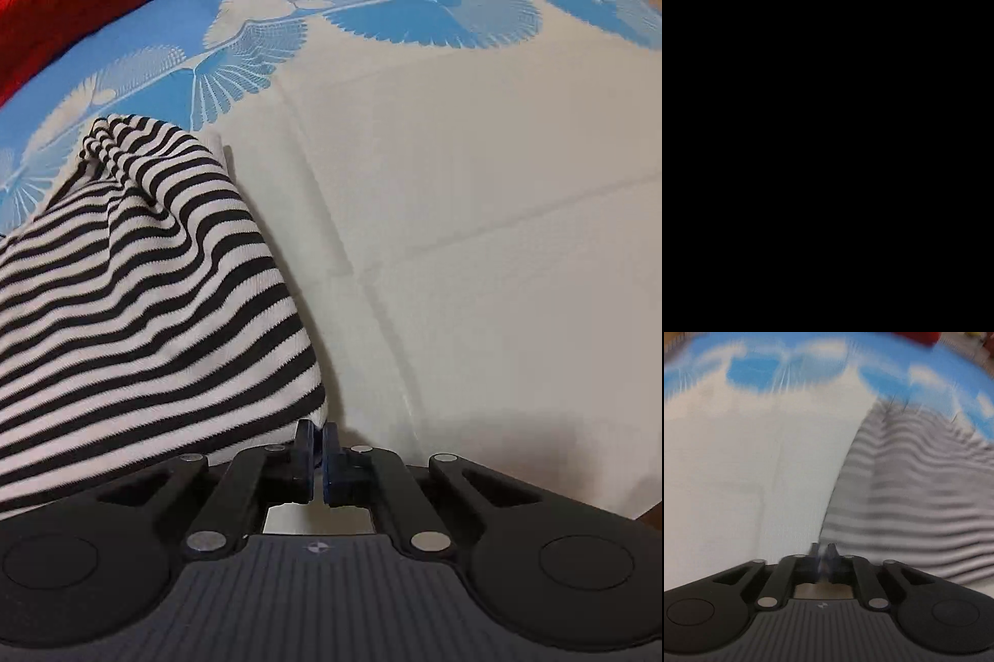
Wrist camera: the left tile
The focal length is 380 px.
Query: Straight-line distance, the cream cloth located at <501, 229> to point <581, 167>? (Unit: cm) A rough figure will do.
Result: 10 cm.
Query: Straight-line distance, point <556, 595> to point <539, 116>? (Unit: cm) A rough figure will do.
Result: 31 cm.
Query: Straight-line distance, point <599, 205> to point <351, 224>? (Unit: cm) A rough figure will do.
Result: 17 cm.
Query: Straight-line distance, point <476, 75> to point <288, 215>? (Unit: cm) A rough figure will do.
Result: 21 cm.
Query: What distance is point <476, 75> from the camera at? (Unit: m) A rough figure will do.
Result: 0.25 m.
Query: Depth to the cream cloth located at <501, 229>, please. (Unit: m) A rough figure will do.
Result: 0.20 m.
